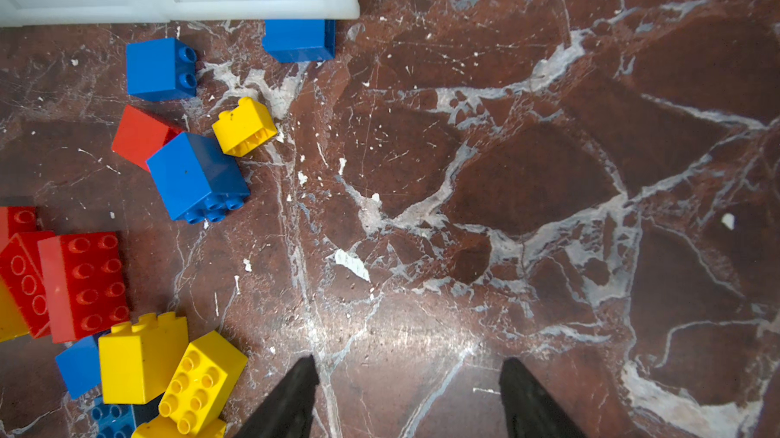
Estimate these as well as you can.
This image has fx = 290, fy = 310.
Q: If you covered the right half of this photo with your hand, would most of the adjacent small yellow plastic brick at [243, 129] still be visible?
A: Yes.
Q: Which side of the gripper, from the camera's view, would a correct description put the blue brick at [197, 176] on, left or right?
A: Left.
